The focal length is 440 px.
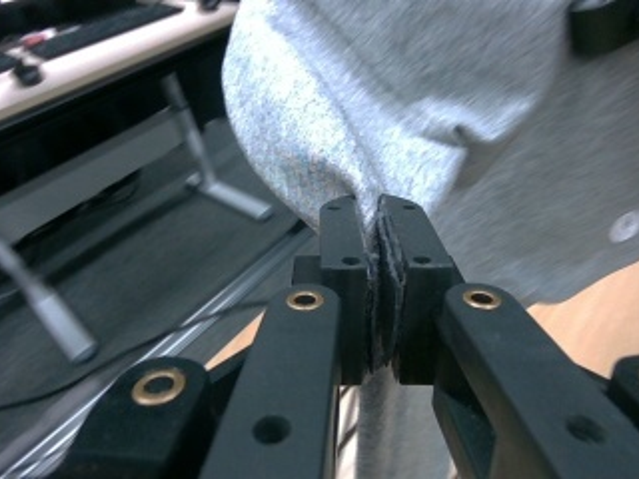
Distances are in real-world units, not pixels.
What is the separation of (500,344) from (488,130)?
0.116m

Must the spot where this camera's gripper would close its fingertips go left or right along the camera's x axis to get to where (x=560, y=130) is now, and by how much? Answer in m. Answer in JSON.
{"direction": "right", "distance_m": 0.085}

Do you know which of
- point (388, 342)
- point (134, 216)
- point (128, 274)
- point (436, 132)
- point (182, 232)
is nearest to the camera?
point (388, 342)

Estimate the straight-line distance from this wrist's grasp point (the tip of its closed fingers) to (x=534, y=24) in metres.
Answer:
0.109

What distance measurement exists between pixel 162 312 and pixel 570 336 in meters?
1.274

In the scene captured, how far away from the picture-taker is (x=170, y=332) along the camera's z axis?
4.471 ft

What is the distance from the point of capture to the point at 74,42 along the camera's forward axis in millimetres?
1189

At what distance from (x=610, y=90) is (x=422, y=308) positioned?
15.0 centimetres

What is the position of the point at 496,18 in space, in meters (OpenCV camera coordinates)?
(0.064, -0.080, 0.153)

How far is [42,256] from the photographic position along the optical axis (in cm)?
176.0

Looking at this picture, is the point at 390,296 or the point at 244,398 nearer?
the point at 244,398

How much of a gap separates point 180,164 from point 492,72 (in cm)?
214.4

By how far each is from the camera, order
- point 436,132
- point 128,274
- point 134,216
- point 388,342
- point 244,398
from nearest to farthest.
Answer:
point 244,398
point 388,342
point 436,132
point 128,274
point 134,216

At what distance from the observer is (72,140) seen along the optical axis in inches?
69.23

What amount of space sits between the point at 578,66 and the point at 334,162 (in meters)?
0.120

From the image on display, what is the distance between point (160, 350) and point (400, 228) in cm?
136.2

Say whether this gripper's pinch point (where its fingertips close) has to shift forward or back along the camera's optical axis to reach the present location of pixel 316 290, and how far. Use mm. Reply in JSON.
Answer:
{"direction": "back", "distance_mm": 34}

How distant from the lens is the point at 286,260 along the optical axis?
5.020 ft

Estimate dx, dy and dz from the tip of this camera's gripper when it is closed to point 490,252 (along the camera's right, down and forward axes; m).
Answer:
(0.060, 0.004, 0.075)

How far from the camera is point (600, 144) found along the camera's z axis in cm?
18.3

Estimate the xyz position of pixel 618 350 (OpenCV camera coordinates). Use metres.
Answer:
(0.290, 0.108, 0.405)

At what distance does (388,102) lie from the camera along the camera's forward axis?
15.6 centimetres

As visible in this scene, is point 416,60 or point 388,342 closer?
point 388,342

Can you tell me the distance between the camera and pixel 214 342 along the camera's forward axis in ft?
4.299

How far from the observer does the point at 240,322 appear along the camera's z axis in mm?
1353

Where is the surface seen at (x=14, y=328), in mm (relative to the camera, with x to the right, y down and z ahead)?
(-1017, 298, 1481)

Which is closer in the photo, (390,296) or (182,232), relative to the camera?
(390,296)
